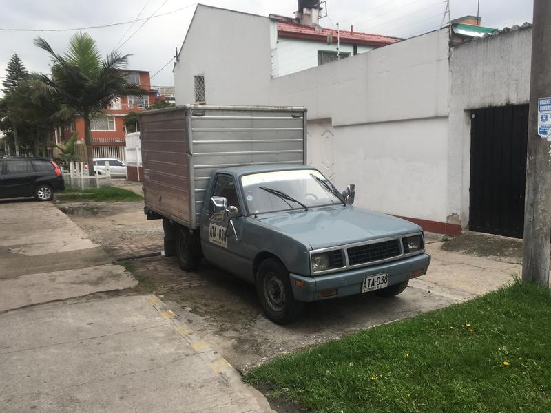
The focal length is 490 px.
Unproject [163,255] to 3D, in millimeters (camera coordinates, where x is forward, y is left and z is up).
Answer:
(8789, 2027, -879)

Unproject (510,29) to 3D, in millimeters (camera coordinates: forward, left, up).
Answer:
(7812, -3786, 2844)

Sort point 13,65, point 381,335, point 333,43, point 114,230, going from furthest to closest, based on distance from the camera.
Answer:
point 13,65 > point 333,43 > point 114,230 > point 381,335

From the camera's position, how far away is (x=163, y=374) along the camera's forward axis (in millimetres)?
4074

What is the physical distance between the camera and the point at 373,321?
5.20 meters

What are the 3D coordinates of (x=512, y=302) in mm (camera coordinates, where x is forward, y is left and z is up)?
(4887, -2382, -967)

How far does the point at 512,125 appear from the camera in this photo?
8.02 metres

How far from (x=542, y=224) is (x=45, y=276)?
266 inches

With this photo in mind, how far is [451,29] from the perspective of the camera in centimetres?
882

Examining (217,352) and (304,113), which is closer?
(217,352)

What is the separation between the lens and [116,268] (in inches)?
309

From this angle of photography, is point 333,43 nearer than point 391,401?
No

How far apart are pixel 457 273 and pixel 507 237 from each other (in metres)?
1.94

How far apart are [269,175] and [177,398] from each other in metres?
3.31

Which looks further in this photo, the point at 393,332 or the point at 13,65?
the point at 13,65

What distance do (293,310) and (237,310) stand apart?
106cm

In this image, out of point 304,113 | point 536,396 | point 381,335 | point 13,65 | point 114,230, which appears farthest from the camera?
point 13,65

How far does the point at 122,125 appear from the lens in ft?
152

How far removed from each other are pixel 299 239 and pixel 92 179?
18.5 meters

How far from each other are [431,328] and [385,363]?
2.90 ft

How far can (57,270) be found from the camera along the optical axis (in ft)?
25.5

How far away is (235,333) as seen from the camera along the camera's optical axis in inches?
198

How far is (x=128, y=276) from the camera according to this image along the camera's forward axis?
7387mm
